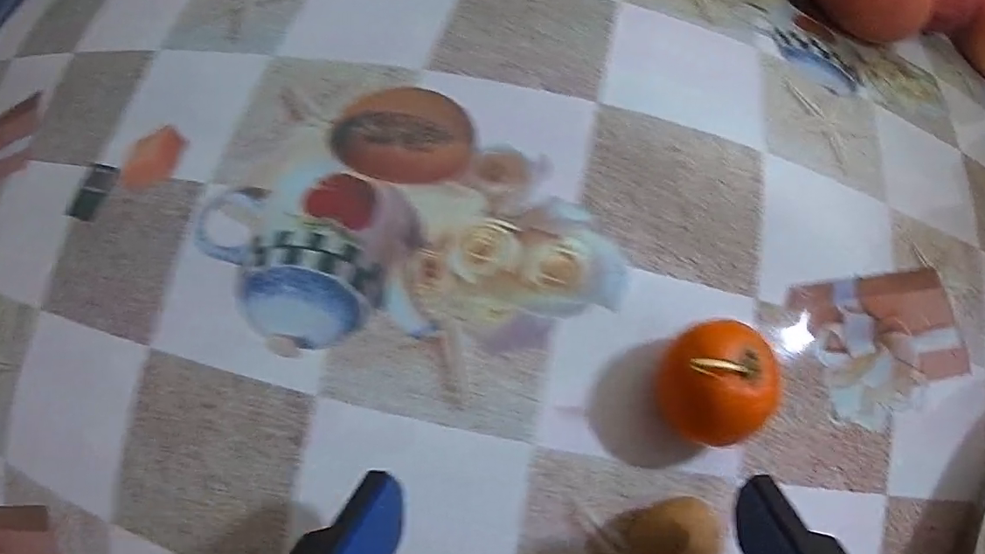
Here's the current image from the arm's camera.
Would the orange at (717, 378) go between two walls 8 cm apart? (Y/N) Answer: Y
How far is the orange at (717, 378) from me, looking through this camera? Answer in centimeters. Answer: 13.4
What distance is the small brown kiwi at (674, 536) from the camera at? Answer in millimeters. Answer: 130
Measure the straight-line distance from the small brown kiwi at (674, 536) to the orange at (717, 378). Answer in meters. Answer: 0.042
